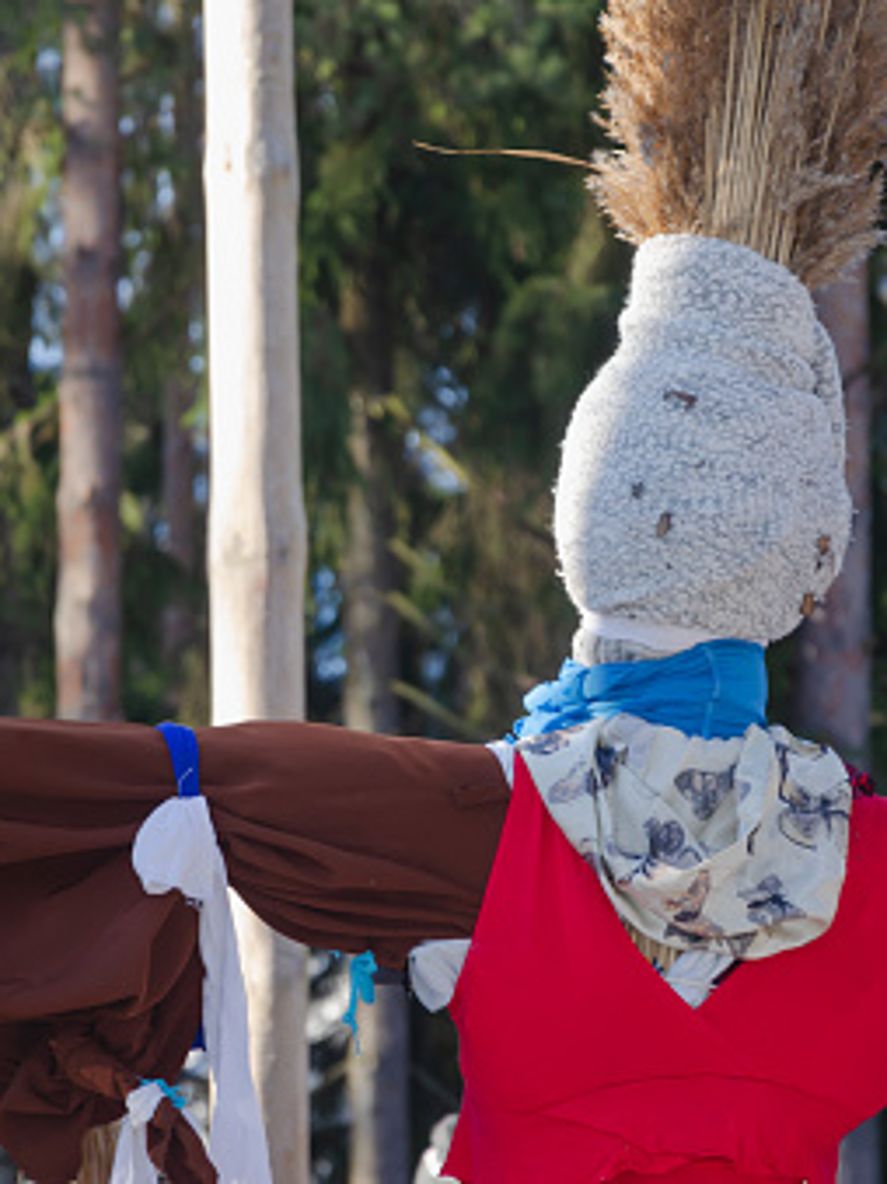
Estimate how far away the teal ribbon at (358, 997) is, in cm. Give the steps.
Opposite edges: (370, 952), (357, 1050)
Real size ≈ 15.7 cm
Size in the image = sqrt((370 - 357)^2 + (1050 - 952)^2) = 99 px
Focal length ≈ 4210 px
Distance = focal length * real size / size in the image = 4210 * 15.7 / 99 = 667.6 cm
